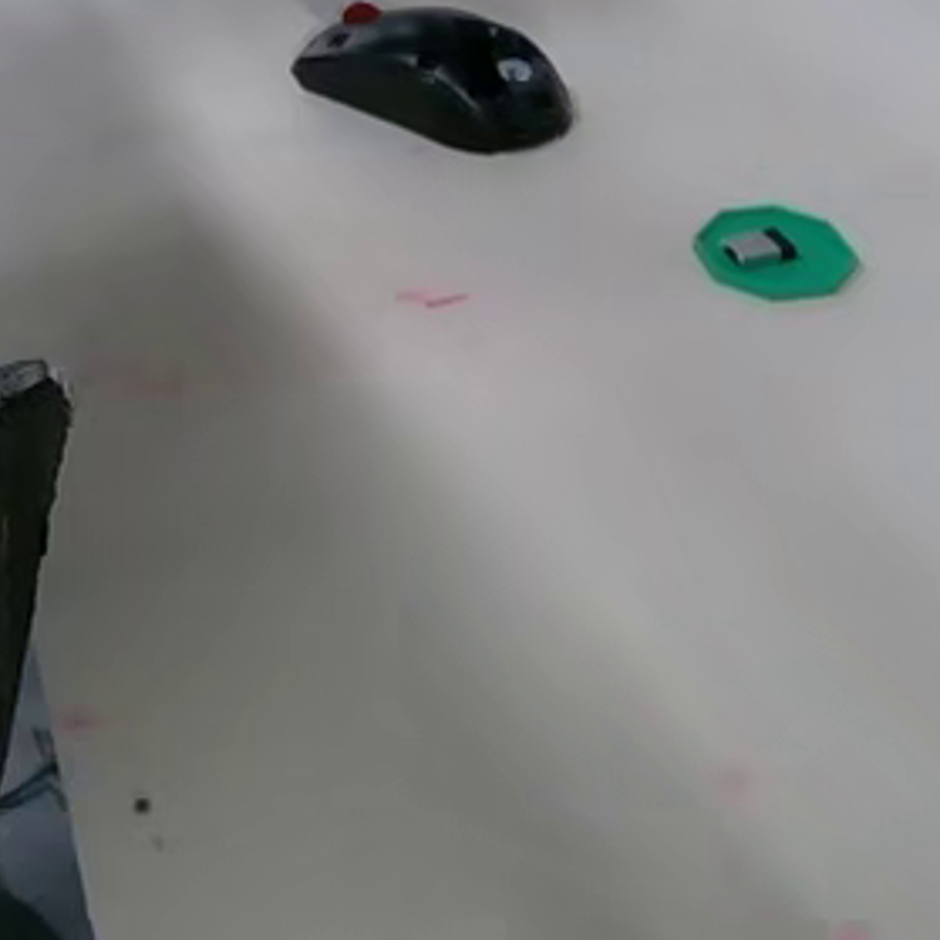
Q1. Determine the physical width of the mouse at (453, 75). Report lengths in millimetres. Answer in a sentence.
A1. The mouse at (453, 75) measures 48 mm across.

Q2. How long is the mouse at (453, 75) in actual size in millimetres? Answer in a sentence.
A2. The real-world length of the mouse at (453, 75) comes to approximately 98 mm.

